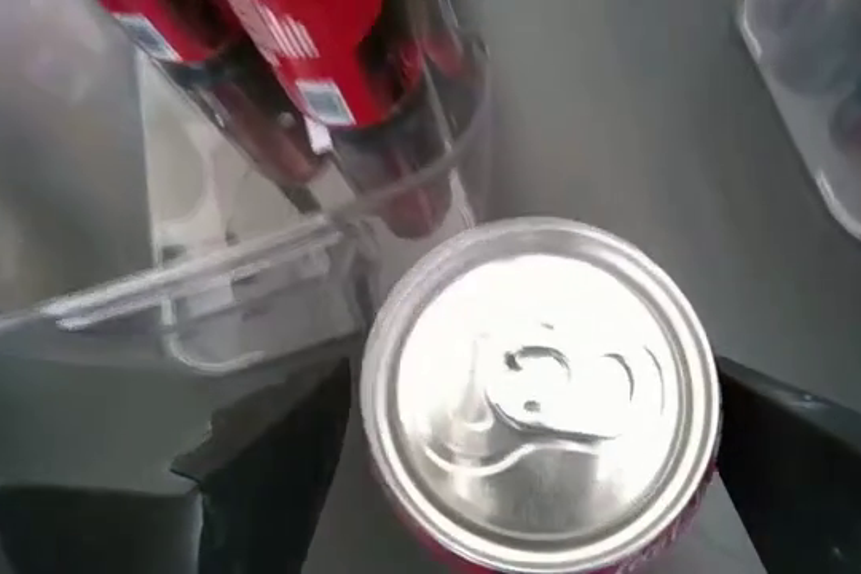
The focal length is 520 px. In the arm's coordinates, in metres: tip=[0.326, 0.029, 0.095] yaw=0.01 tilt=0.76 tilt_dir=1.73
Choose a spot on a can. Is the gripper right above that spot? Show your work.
Can: at (539, 383)
Where the gripper would land: (524, 380)
Offset right in the picture ≈ 0.003 m
Offset up in the picture ≈ -0.006 m
Picture right, in the arm's axes = (cos(yaw), sin(yaw)) = (cos(0.01), sin(0.01)) = (1.000, 0.010)
Picture up, in the arm's axes = (-sin(yaw), cos(yaw)) = (-0.010, 1.000)
Move = offset right × picture right + offset up × picture up = 0.003 × (1.000, 0.010) + (-0.006) × (-0.010, 1.000) = (0.003, -0.006) m
Target = tip + move = (0.326, 0.029) + (0.003, -0.006) = (0.329, 0.023) m
Length of the move = √(0.003² + (-0.006)²) = 0.007 m
Lined up (within 0.02 m)? 0.007 < 0.02, so yes
